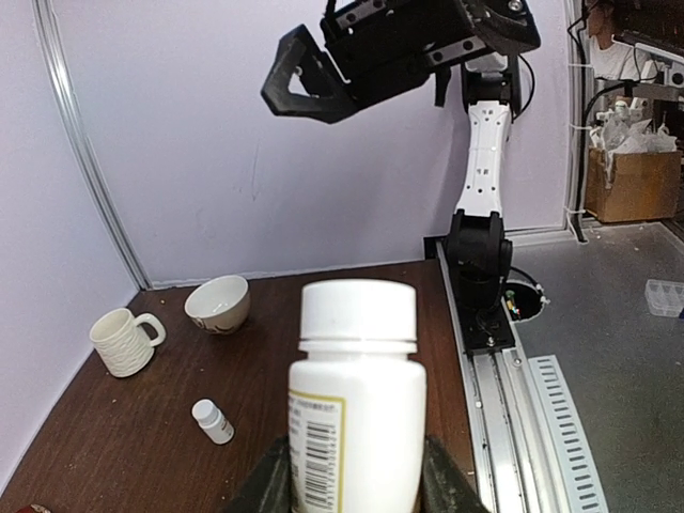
### Suppose a drawer is sized exactly for the cap at (340,309). Could the mug go in it? Answer in JSON.
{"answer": "no"}

### Would someone who claims the mug lies left of the image centre be mistaken? Answer in JSON.
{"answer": "no"}

### Which would hide a smaller part of the camera image when carried close to the lens, the cap at (340,309) or the mug? Answer in JSON.
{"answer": "the cap"}

### Which direction, right or left from the camera's perspective, does the mug travel if someone pushes it directly away from the white bottle at (357,392)? Answer in JSON.
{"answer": "left"}

### Plotting raw top-origin pixel (x, y) centers on a standard y-up chart, which point sits nearer the chart's top, the cap at (340,309) or the barcode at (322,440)? Answer in JSON.
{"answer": "the barcode"}

### If the mug were picked up and set down right beside the white bottle at (357,392), would it have moved mostly toward the camera or away from the camera? Answer in JSON.
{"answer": "toward the camera"}

